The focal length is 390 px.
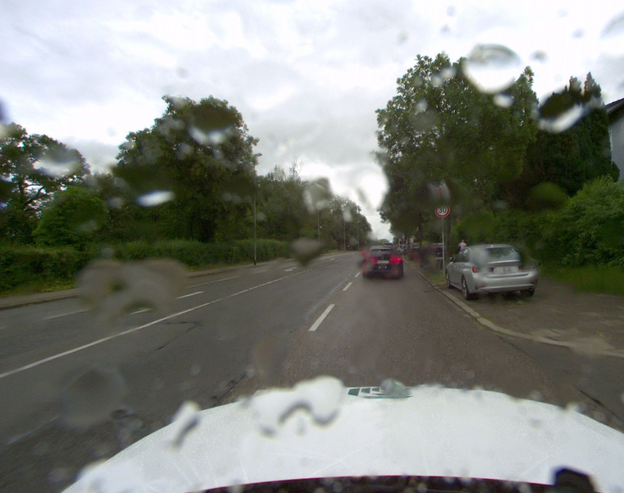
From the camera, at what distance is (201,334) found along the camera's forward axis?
23.1ft

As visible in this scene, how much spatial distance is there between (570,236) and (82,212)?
2166cm

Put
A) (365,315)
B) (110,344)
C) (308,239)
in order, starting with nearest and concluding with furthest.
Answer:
(110,344) < (365,315) < (308,239)

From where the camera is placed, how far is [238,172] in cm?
3628

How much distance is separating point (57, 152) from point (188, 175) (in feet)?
91.0

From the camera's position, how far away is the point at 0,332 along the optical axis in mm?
8811

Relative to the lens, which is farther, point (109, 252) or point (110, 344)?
point (109, 252)

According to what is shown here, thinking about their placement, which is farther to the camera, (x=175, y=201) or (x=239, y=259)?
(x=239, y=259)

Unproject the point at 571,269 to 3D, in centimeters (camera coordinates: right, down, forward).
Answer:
(903, 79, 1218)

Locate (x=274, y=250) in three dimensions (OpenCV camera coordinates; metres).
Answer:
(-4.01, 0.41, 47.44)

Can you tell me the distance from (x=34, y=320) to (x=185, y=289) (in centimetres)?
639

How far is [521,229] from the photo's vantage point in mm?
17848

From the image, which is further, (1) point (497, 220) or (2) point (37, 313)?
(1) point (497, 220)

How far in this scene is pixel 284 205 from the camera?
184 feet

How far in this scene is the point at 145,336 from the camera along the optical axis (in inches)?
284

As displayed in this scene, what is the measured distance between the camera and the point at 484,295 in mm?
9453

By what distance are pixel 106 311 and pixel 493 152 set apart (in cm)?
1547

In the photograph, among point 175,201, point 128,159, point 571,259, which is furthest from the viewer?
point 128,159

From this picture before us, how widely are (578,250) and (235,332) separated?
441 inches

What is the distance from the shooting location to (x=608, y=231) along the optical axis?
10.2 metres

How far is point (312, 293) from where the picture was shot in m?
12.3

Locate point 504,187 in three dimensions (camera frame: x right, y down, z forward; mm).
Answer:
(12328, -3737, 23022)

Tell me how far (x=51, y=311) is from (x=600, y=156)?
21320 mm
